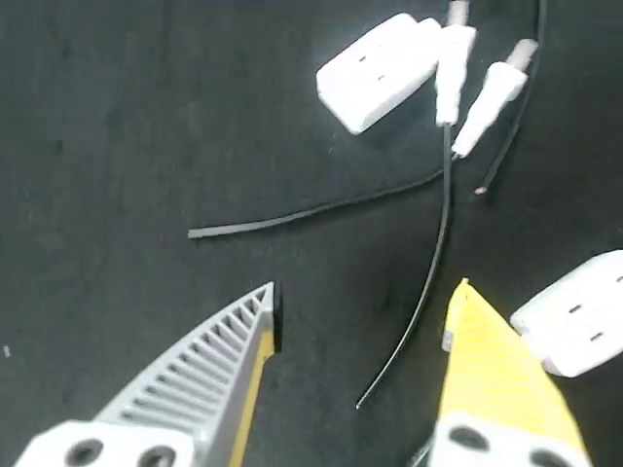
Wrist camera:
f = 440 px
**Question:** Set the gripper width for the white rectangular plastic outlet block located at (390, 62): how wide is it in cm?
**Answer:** Approximately 3 cm.

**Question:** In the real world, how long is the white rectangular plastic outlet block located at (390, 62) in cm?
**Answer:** Approximately 6 cm.

